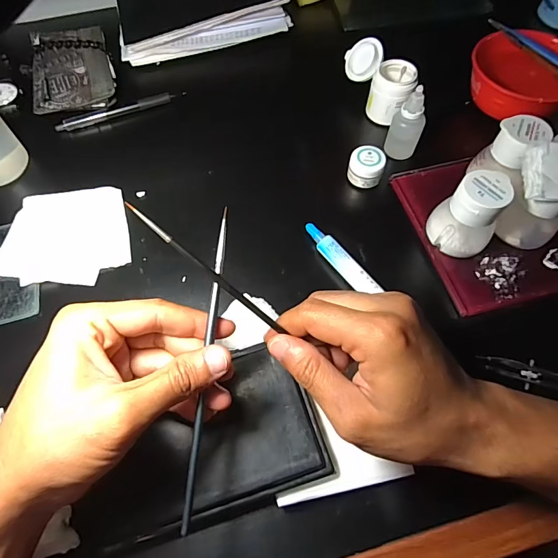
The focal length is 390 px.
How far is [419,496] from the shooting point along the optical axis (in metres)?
0.269

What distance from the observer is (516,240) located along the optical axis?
0.338m

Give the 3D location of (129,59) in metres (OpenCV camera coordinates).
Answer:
(-0.184, -0.270, 0.454)

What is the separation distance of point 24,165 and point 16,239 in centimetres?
9.9

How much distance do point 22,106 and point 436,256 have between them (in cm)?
45.5

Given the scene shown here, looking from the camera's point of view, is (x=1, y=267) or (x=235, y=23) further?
(x=235, y=23)

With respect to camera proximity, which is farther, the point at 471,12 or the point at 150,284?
the point at 471,12

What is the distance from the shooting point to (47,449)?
0.580 feet

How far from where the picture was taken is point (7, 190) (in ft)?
1.288

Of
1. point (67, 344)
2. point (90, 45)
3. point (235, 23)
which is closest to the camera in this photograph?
point (67, 344)

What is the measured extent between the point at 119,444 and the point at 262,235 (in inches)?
8.77

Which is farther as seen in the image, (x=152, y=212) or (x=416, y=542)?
(x=152, y=212)

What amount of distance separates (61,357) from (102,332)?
0.023 metres

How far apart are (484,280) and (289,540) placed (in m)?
0.243

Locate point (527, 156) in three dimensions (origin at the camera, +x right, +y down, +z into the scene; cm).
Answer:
(18.9, -9.5, 30.2)

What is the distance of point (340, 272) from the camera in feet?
1.088

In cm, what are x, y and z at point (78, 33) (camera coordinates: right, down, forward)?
(-23.1, -28.4, 42.3)

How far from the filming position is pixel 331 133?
1.481 ft

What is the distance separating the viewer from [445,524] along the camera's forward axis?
0.868 feet

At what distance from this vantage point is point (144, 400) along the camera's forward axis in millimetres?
190

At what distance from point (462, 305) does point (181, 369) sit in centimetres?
23.4

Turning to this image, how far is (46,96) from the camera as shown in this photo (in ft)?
1.317

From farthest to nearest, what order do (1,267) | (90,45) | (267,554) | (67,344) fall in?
(90,45), (1,267), (267,554), (67,344)
